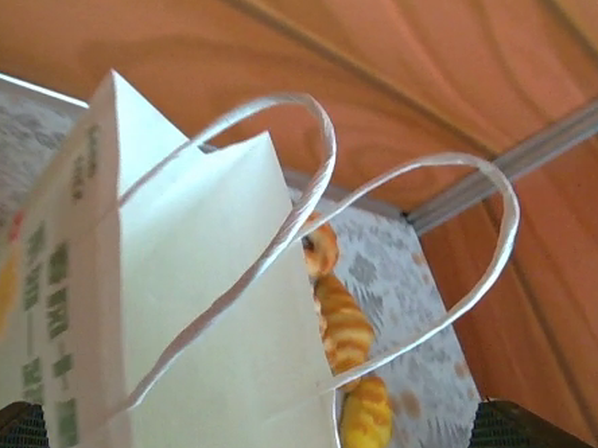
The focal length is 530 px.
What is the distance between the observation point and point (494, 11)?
2.192 feet

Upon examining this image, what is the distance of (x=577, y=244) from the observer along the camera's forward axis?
34.32 inches

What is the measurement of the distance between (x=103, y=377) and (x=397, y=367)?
62.9cm

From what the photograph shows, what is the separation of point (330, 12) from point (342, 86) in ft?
0.41

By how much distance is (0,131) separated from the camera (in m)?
0.48

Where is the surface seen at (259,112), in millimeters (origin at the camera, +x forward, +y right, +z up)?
(706, -54, 148)

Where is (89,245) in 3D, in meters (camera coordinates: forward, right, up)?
(0.196, -0.081, -0.008)

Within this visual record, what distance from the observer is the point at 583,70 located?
0.81 m

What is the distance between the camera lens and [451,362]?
85.4 cm

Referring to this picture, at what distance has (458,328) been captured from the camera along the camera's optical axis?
966 millimetres

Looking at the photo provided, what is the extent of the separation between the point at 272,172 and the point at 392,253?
0.64 meters

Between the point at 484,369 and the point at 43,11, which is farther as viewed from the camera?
the point at 484,369

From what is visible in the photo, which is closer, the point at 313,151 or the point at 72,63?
the point at 72,63

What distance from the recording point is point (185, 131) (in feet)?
2.29

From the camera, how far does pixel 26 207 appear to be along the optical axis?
0.27 metres

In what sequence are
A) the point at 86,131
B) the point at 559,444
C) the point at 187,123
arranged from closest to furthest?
the point at 559,444
the point at 86,131
the point at 187,123

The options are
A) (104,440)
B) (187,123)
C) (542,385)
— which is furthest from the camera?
(542,385)

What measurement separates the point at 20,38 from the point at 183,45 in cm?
16.8

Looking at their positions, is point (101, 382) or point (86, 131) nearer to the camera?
point (101, 382)

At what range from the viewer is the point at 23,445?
82 mm

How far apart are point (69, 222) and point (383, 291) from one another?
0.65m

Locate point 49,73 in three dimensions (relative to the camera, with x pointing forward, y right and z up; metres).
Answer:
(0.556, -0.273, 0.165)

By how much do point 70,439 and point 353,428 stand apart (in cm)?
45.0
